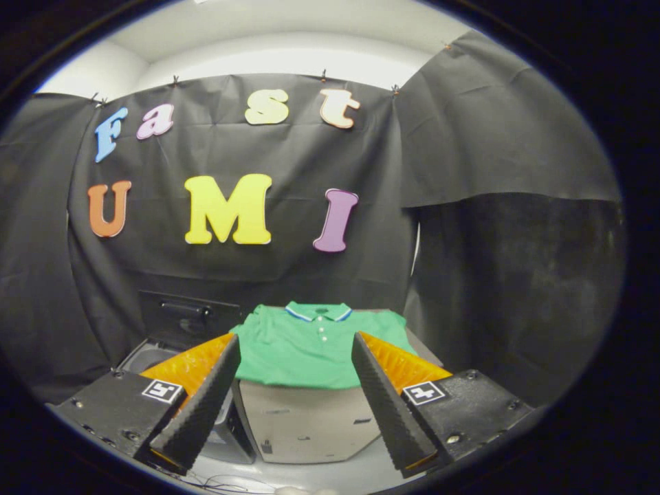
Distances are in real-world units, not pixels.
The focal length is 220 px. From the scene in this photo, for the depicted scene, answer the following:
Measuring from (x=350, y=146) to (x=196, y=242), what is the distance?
31.43 inches

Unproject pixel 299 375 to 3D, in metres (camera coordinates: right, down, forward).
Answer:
(-0.039, 0.220, 0.276)

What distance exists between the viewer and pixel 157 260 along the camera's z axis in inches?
29.44

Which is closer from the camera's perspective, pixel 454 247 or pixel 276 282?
pixel 454 247

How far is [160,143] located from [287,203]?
705 mm

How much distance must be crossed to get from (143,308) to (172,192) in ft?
1.811

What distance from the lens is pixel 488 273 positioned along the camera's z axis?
52.9cm

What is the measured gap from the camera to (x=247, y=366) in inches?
10.87

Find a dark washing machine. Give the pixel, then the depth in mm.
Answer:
[157,354], 462 mm

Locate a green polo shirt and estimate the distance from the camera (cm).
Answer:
(315, 345), 36.1 cm

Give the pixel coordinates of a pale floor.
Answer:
(330, 474)

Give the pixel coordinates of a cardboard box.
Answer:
[306, 421]

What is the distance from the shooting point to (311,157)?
0.826m

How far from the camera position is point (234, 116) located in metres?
0.734

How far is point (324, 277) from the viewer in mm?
929

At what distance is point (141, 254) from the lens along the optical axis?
2.368 ft

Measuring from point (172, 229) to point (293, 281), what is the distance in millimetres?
580

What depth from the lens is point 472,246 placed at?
594 mm

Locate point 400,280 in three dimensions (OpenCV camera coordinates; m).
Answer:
(0.295, 0.153, 0.880)

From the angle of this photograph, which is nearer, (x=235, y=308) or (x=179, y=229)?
(x=235, y=308)

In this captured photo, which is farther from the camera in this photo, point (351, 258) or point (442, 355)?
point (351, 258)
